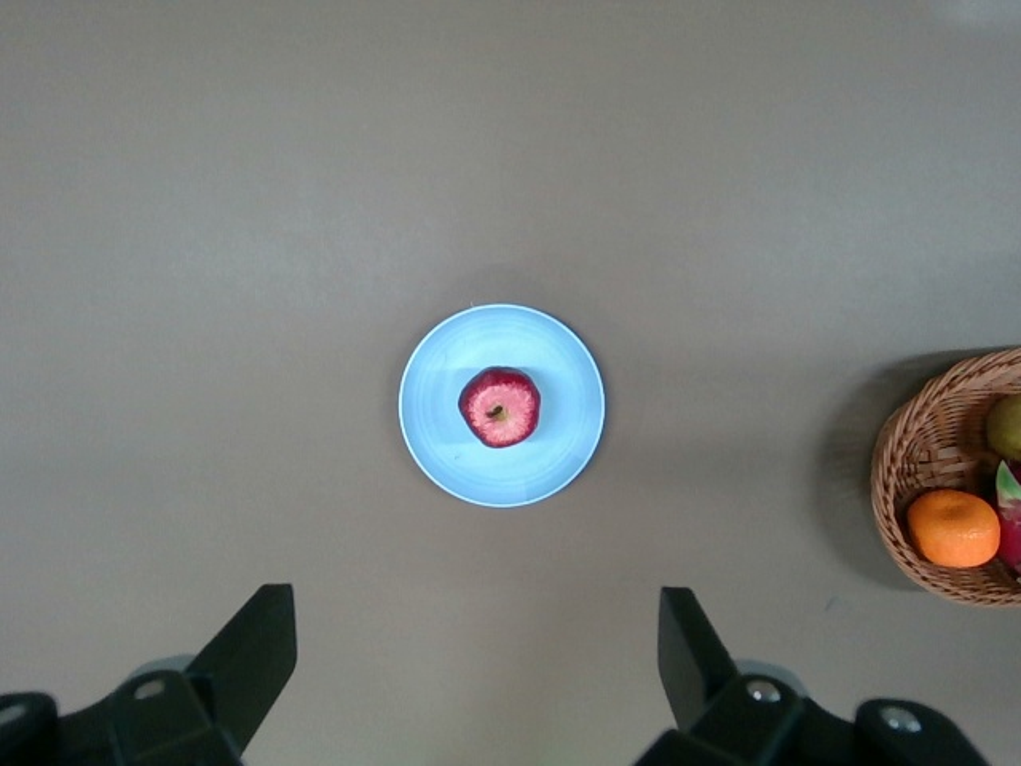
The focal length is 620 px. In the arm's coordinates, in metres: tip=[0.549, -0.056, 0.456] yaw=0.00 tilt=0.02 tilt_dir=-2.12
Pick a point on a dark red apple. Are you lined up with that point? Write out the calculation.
Dark red apple: pixel (498, 402)
Going straight down, the gripper lands at: (508, 417)
Error right in the picture ≈ -0.008 m
Error up in the picture ≈ 0.013 m
Picture right, in the arm's axes = (cos(yaw), sin(yaw)) = (cos(0.00), sin(0.00)) = (1.000, 0.000)
Picture up, in the arm's axes = (-sin(yaw), cos(yaw)) = (0.000, 1.000)
Move = error right × picture right + error up × picture up = -0.008 × (1.000, 0.000) + 0.013 × (0.000, 1.000) = (-0.008, 0.013) m
Target = tip + move = (0.549, -0.056) + (-0.008, 0.013) = (0.541, -0.043) m
Length of the move = √((-0.008)² + 0.013²) = 0.015 m
Lined up (within 0.02 m)? 0.015 < 0.02, so yes
